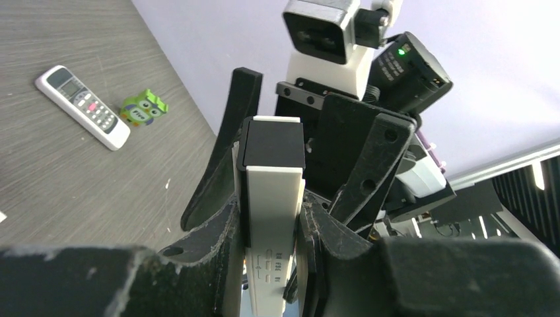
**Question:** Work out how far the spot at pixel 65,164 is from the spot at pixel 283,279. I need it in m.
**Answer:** About 0.358 metres, straight-line.

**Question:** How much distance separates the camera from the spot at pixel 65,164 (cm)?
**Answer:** I'd estimate 36.7 centimetres.

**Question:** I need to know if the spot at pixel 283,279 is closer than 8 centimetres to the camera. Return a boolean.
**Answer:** False

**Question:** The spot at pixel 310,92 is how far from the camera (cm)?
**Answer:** I'd say 20.3 centimetres.

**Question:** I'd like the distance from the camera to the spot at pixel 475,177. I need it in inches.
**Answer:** Somewhere near 31.8 inches.

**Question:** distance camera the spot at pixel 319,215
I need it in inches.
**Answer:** Roughly 4.0 inches from the viewpoint.

